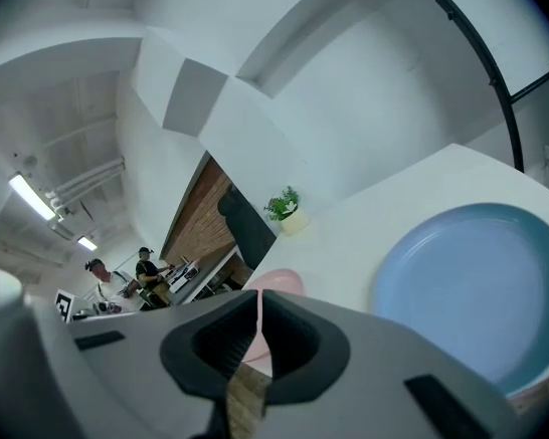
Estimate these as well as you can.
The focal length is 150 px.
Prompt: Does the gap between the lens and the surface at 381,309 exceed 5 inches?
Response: yes

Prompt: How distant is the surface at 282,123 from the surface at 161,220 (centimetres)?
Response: roughly 229.2 centimetres

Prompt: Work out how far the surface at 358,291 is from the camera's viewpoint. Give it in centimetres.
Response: roughly 24.4 centimetres

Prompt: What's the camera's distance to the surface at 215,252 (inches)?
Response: roughly 65.9 inches

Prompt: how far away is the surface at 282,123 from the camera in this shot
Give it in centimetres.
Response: roughly 60.9 centimetres

